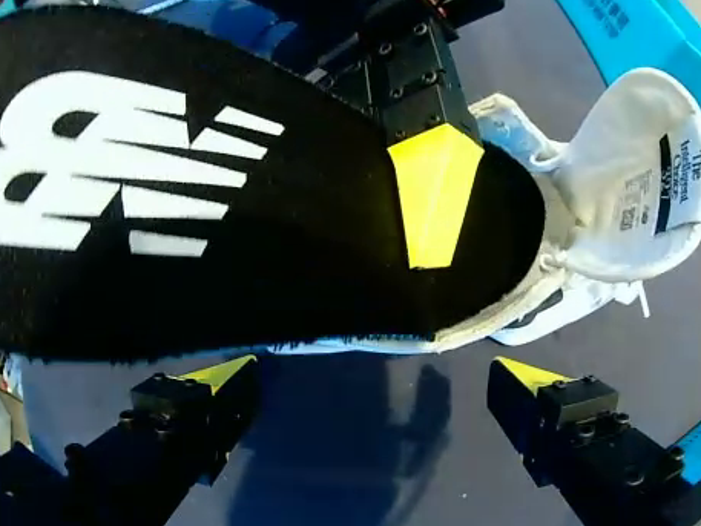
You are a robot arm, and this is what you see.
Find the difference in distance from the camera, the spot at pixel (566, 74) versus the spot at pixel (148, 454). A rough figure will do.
21 centimeters
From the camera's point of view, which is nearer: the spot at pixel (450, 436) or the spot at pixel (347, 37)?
the spot at pixel (347, 37)
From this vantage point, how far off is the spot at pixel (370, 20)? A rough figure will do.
9 centimeters
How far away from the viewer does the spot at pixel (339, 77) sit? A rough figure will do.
11 centimeters
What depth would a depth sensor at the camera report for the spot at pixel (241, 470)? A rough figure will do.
17 centimeters
